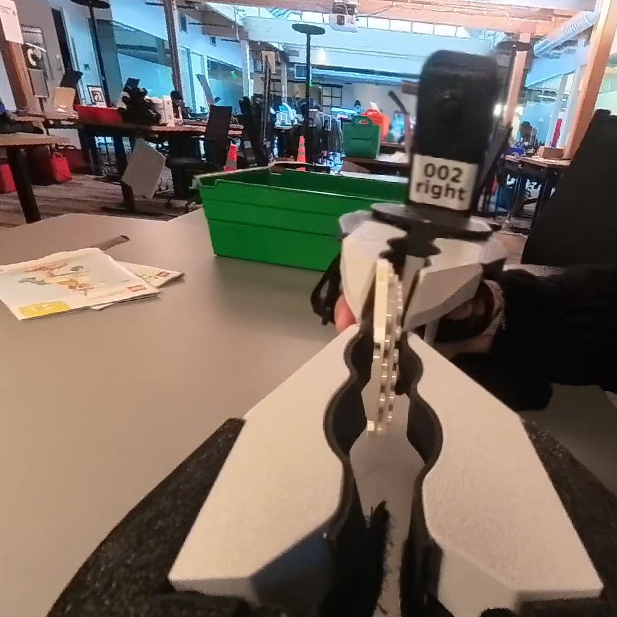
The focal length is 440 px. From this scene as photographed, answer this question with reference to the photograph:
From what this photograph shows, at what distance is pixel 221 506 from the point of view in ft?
0.243

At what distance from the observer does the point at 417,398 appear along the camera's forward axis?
0.320ft

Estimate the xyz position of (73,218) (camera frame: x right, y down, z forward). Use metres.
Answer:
(-0.381, -0.134, 0.852)

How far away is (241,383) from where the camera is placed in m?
0.344

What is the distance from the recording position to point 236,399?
32.2cm

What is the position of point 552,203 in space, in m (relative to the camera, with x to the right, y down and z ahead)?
(0.702, -0.292, 1.222)

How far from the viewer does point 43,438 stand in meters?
0.283

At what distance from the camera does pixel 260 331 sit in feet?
1.432

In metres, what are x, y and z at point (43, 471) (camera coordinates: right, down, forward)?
(-0.142, 0.093, 0.256)

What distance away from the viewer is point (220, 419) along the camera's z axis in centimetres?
29.8

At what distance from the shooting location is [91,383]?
13.57 inches

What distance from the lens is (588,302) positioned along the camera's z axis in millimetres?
321
